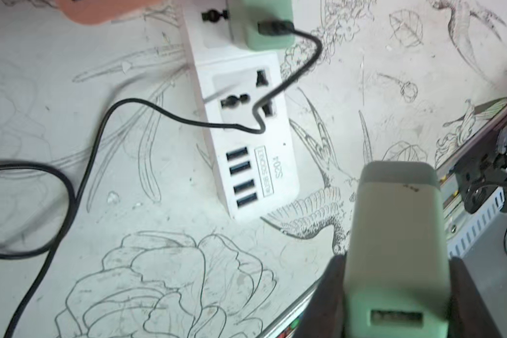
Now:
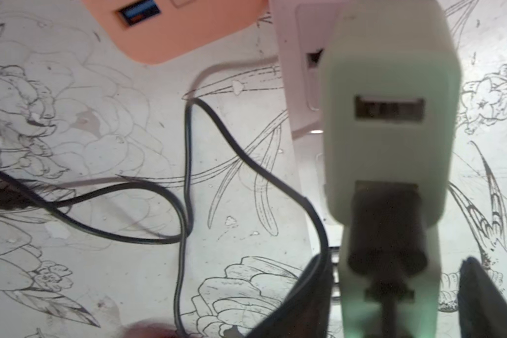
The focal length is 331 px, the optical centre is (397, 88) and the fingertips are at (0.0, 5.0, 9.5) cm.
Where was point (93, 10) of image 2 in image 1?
out of view
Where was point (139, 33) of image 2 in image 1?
[84, 4]
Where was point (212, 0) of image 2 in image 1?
out of view
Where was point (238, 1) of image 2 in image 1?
out of view
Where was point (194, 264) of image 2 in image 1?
[64, 265]
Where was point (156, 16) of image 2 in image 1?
out of view
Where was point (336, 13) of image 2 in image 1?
out of view
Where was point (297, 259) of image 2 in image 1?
[180, 221]
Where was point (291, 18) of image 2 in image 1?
out of view
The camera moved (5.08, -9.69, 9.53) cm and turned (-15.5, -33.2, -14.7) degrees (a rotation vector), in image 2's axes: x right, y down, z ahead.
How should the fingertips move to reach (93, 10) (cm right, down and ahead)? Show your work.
Same point in image 1: out of view, so can't triangulate
Depth ~ 9.4 cm
Right of the camera = (x - centre x) * depth / focal length = (93 - 397) * 9.4 / 331 = -8.6 cm
Down from the camera = (y - centre y) * depth / focal length = (10 - 88) * 9.4 / 331 = -2.2 cm
From the fingertips = (right, down, depth) - fingertips = (-8.6, -2.2, 9.4) - (0.0, 5.0, 9.5) = (-8.6, -7.2, -0.1) cm
Would the fingertips close on that exact spot? no
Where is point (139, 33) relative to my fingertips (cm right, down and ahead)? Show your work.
Same point in image 1: (84, 4)
Lens distortion: small
Without the rotation = (84, 4) rotated by (15.5, 33.2, 14.7) degrees = (354, -109)
Parallax in x = 354 - 139 = 215 px
Pixels from centre = 354 - 397 = -43 px
Depth = (focal length * move right - pixels from centre * move ahead) / parallax = (331 * 5.08 - (-43) * 9.53) / 215 = (1681.48 - (-409.79)) / 215 = 2091.27 / 215 = 9.7 cm
Right of the camera = (x - centre x) * depth / focal length = (139 - 397) * 9.7 / 331 = -7.6 cm
Down from the camera = (y - centre y) * depth / focal length = (33 - 88) * 9.7 / 331 = -1.6 cm
From the fingertips = (right, down, depth) - fingertips = (-7.6, -1.6, 9.7) - (0.0, 5.0, 9.5) = (-7.6, -6.6, 0.2) cm
Would the fingertips close on that exact spot? no
